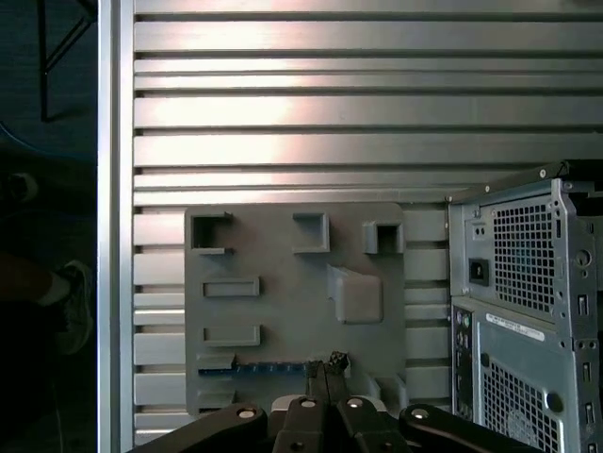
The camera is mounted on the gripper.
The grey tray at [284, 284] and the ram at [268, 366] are 79 millimeters apart.
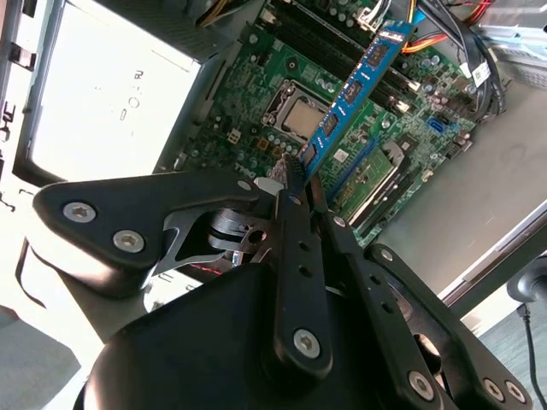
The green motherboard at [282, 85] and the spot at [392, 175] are 135 millimeters apart.
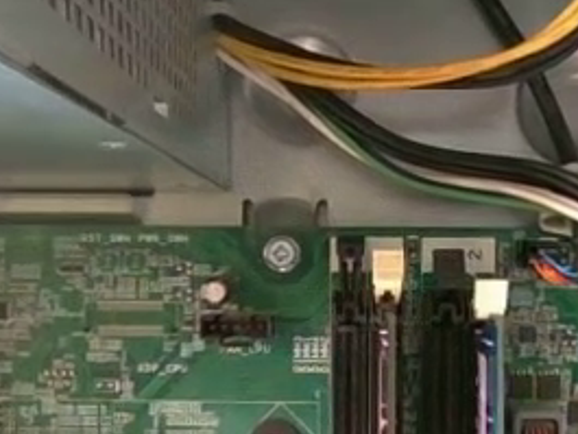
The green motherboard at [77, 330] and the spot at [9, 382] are 20 millimeters apart.
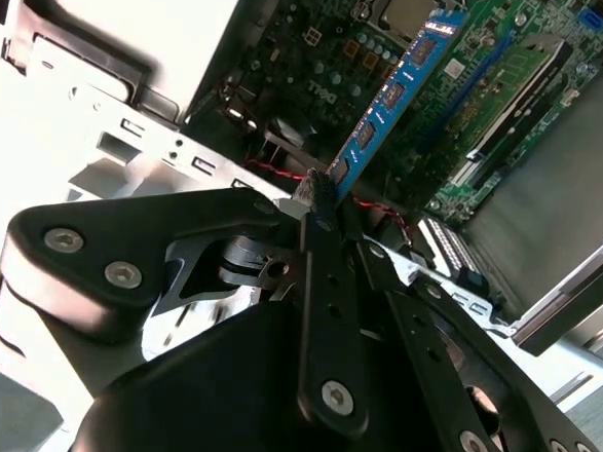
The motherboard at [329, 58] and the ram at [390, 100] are 190 millimeters apart.
